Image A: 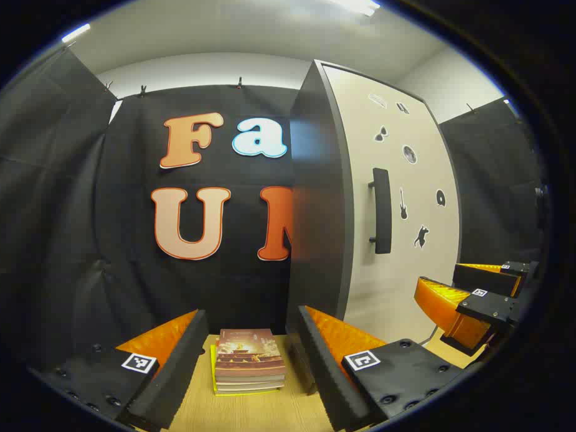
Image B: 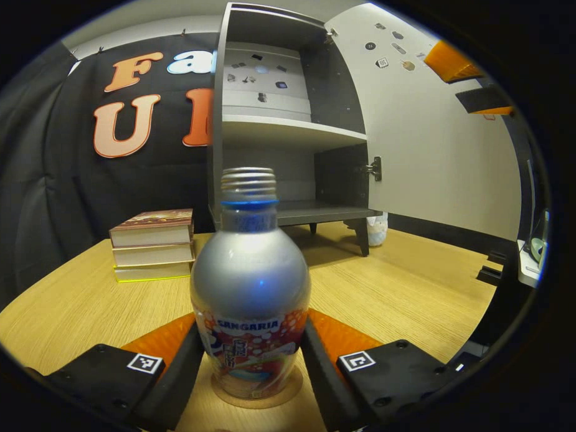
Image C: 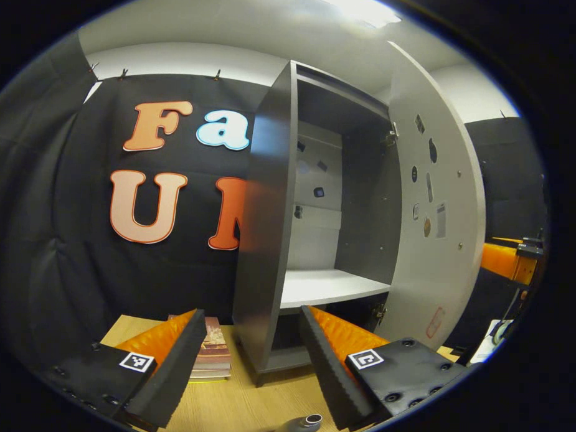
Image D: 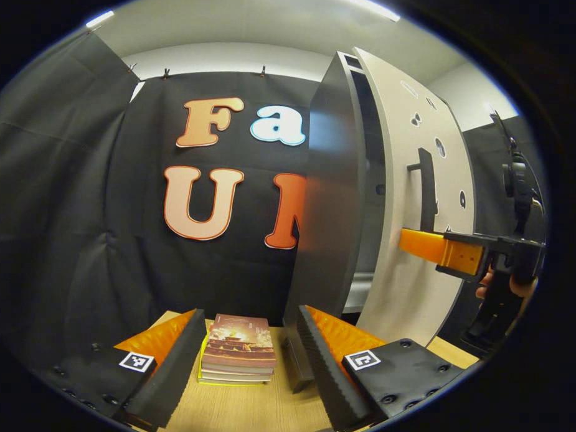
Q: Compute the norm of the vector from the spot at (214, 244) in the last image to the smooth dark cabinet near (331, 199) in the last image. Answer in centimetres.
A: 47.9 centimetres
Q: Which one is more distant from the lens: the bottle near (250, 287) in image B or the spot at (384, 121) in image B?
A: the spot at (384, 121) in image B
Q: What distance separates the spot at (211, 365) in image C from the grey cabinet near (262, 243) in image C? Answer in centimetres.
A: 37.2 centimetres
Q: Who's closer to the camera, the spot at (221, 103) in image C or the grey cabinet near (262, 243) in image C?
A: the grey cabinet near (262, 243) in image C
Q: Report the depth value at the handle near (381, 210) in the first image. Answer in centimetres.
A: 28.6 centimetres
